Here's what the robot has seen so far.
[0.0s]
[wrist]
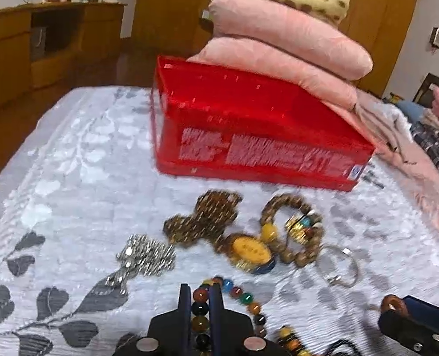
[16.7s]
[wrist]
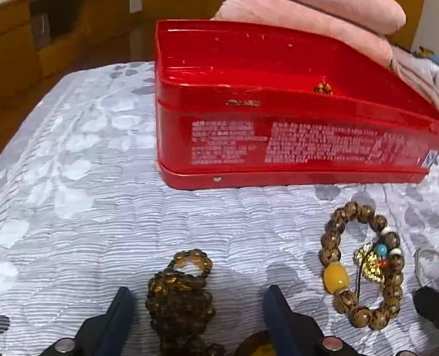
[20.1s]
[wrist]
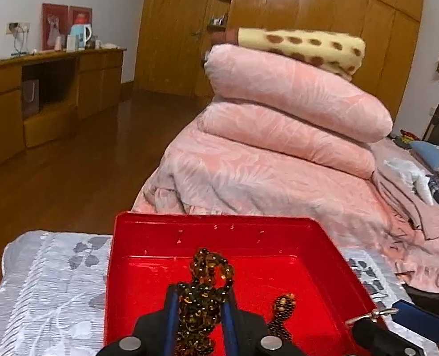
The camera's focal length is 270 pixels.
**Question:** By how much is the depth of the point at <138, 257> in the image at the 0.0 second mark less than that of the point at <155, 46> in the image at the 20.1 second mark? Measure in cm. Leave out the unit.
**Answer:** 324.9

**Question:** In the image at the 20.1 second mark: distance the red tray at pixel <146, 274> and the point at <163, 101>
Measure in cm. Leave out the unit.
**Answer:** 308.1

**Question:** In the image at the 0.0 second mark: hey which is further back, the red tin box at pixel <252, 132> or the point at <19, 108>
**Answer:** point at <19, 108>

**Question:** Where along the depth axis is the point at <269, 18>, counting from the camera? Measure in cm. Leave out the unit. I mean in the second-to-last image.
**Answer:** 76.8

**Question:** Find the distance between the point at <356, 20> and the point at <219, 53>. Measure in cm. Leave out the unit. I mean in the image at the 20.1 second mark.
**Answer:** 281.9

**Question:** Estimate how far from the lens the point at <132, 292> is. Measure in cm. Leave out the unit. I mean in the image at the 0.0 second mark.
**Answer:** 14.2

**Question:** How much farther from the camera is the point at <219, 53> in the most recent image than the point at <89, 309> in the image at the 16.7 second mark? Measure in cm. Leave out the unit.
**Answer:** 68.7

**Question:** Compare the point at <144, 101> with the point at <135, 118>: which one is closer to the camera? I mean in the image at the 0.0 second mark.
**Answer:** point at <135, 118>

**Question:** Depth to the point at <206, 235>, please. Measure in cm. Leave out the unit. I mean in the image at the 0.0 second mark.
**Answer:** 18.9

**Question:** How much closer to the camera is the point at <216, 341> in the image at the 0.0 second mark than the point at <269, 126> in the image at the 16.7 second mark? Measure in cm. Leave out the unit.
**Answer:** 6.8

